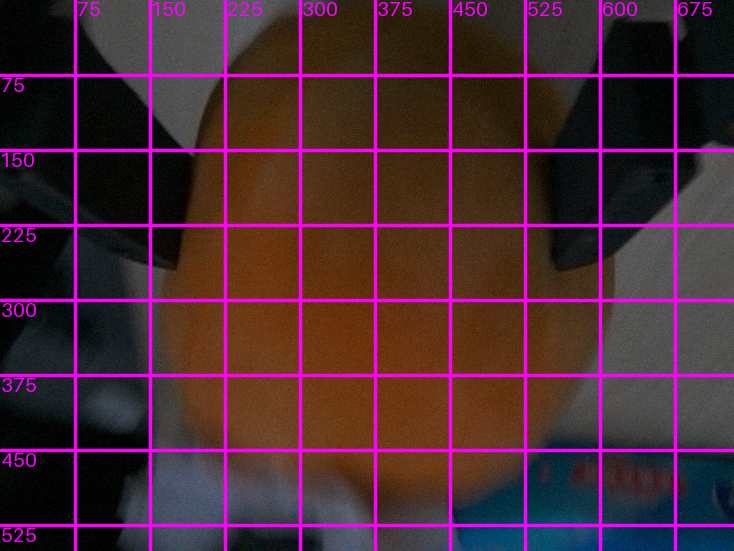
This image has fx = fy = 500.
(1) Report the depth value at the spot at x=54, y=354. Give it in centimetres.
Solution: 143.4 centimeters.
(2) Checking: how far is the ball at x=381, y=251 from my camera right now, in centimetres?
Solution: 7.2 centimeters.
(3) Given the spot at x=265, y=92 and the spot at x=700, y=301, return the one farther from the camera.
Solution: The spot at x=700, y=301.
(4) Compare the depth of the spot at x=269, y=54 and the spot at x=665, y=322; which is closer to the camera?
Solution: The spot at x=269, y=54.
